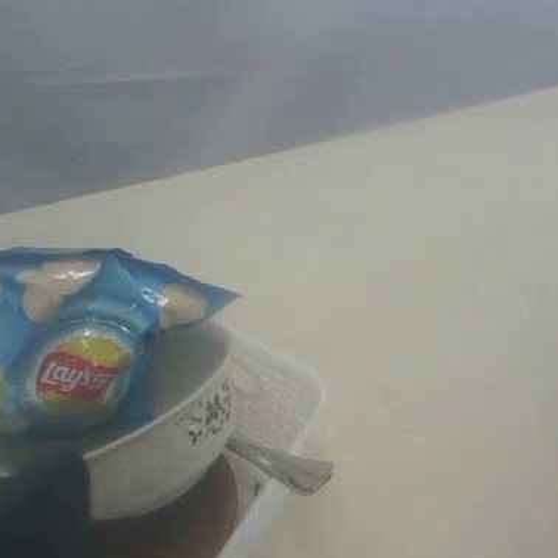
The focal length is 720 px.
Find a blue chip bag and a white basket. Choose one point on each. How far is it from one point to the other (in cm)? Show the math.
Blue chip bag: pixel (52, 355), depth ≈ 32.0 cm
White basket: pixel (281, 394), depth ≈ 47.5 cm
Gap in the image plane ≈ 9.3 cm
Depth gap = 47.5 - 32.0 = 15.5 cm
Distance = sqrt(gap in the image plane^2 + depth gap^2) = sqrt(9.3^2 + 15.5^2) = 18.1 cm
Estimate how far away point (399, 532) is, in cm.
42.5
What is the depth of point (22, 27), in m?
0.607
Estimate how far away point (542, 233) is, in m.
0.609
